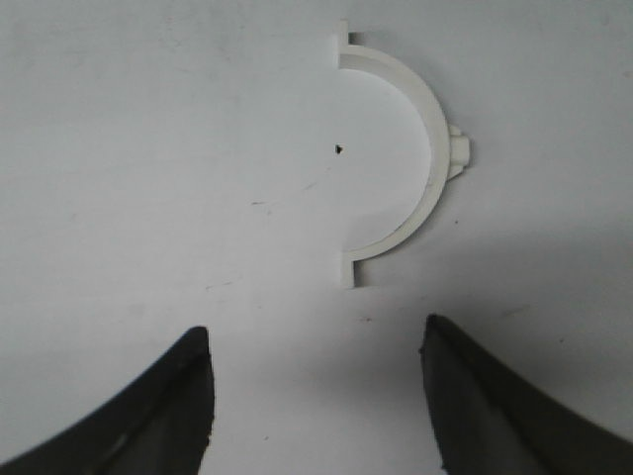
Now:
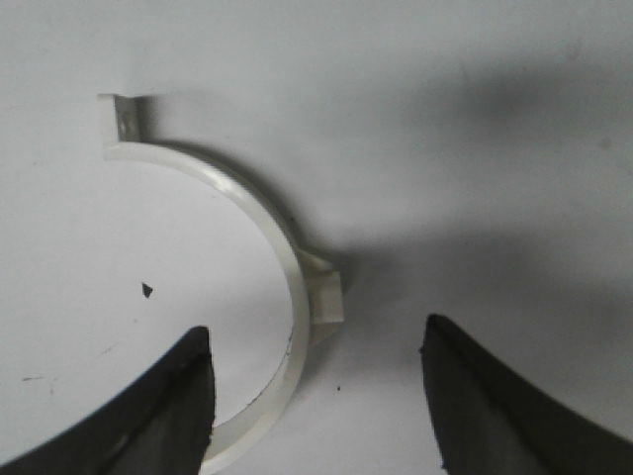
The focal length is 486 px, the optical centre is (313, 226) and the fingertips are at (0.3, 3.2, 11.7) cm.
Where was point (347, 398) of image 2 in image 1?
[462, 228]
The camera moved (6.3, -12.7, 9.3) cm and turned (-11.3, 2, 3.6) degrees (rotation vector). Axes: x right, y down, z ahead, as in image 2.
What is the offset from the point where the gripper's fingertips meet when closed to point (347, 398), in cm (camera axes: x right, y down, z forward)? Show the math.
Same point in image 1: (462, 228)
Lens distortion: small
With the camera's turn undone = (462, 228) rotated by (11.3, -2, -3.6) degrees = (443, 122)
Parallax in y = 122 - 398 = -276 px
Pixels from centre = 122 - 226 = -104 px
Depth = (focal length * move down - pixels from centre * move ahead) / parallax = (486 * (-12.7) - (-104) * 9.3) / (-276) = (-6172.2 - (-967.2)) / (-276) = -5205 / (-276) = 18.9 cm
Right of the camera = (x - centre x) * depth / focal length = (347 - 313) * 18.9 / 486 = 1.3 cm
Down from the camera = (y - centre y) * depth / focal length = (398 - 226) * 18.9 / 486 = 6.7 cm
From the fingertips = (right, down, depth) - fingertips = (1.3, 6.7, 18.9) - (0.3, 3.2, 11.7) = (1.0, 3.5, 7.2) cm
Is that point where the fingertips would close? no
